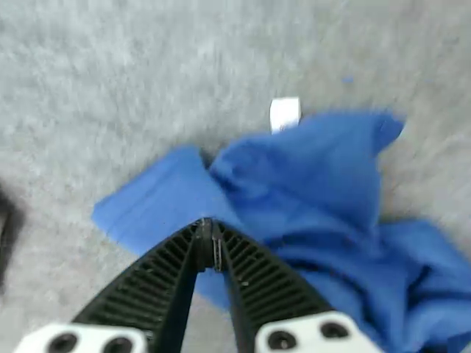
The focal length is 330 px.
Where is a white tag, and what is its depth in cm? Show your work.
Position in the image: (285, 109)
Edges: (269, 116), (300, 112)
Apparent span = sqrt((300 - 269)^2 + (116 - 112)^2) = 31 px
Actual span: about 1.5 cm
Depth = focal length * actual span / apparent span = 330 * 1.5 / 31 = 16.0 cm
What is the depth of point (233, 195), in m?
0.161
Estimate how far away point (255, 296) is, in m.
0.088
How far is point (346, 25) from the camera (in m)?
0.149
